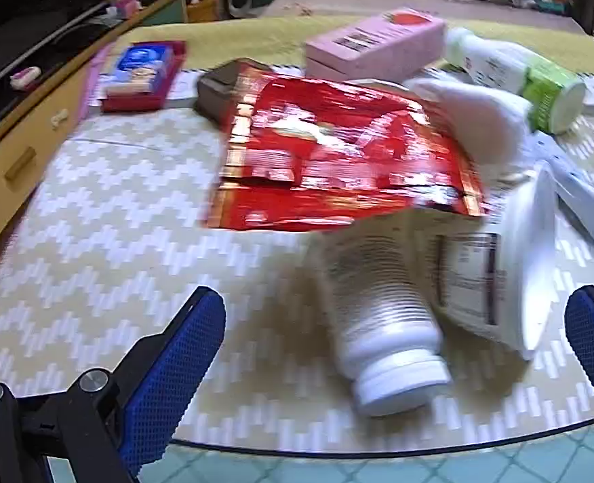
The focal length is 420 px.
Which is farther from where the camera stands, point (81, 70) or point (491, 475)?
point (81, 70)

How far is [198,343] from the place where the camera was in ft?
0.340

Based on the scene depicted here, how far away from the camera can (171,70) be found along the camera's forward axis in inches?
15.51

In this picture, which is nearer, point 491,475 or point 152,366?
point 152,366

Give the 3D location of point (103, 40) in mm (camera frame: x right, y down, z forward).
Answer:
(-826, -750, 1420)

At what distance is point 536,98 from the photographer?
0.925 ft

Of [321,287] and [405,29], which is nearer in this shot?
[321,287]

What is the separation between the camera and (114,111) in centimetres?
36.4

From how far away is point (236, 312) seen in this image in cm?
22.5

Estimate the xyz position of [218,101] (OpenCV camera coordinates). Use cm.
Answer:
(-6.7, -11.0, 32.3)

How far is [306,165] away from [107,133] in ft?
0.854

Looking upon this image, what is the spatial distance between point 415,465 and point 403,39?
0.281 meters

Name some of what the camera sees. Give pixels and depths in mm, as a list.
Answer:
- cup (519, 268): 143 mm
- white bottle (376, 315): 170 mm
- tube (593, 214): 218 mm
- red wrapper (339, 156): 161 mm

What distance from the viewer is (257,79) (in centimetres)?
17.7

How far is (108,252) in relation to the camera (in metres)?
0.258

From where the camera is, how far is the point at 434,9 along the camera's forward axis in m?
1.890

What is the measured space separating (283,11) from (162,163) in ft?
6.345

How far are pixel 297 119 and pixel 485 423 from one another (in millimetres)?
163
